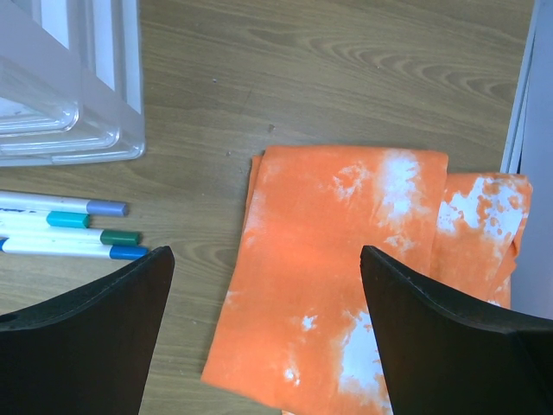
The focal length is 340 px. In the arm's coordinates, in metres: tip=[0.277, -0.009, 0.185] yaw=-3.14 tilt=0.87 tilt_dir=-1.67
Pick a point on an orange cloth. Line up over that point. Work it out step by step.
Orange cloth: pixel (295, 345)
Spot straight below the gripper: (251, 232)
Gap right in the picture ≈ 0.040 m
Gap up in the picture ≈ -0.105 m
Picture right, in the arm's axes = (cos(yaw), sin(yaw)) = (cos(-3.14), sin(-3.14)) = (-1.000, -0.002)
Picture up, in the arm's axes = (-sin(yaw), cos(yaw)) = (0.002, -1.000)
Move = gap right × picture right + gap up × picture up = 0.040 × (-1.000, -0.002) + (-0.105) × (0.002, -1.000) = (-0.040, 0.105) m
Goal = tip + move = (0.277, -0.009) + (-0.040, 0.105) = (0.237, 0.096) m
Distance to move = √((-0.040)² + 0.105²) = 0.112 m
Already lined up (within 0.02 m)? 0.112 ≥ 0.02, so no
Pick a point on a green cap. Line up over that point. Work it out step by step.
Green cap: pixel (110, 237)
Spot straight below the gripper: (251, 232)
Gap right in the picture ≈ -0.123 m
Gap up in the picture ≈ -0.005 m
Picture right, in the arm's axes = (cos(yaw), sin(yaw)) = (cos(-3.14), sin(-3.14)) = (-1.000, -0.002)
Picture up, in the arm's axes = (-sin(yaw), cos(yaw)) = (0.002, -1.000)
Move = gap right × picture right + gap up × picture up = -0.123 × (-1.000, -0.002) + (-0.005) × (0.002, -1.000) = (0.123, 0.005) m
Goal = tip + move = (0.277, -0.009) + (0.123, 0.005) = (0.400, -0.004) m
Distance to move = √(0.123² + 0.005²) = 0.123 m
Already lined up (within 0.02 m)? 0.123 ≥ 0.02, so no
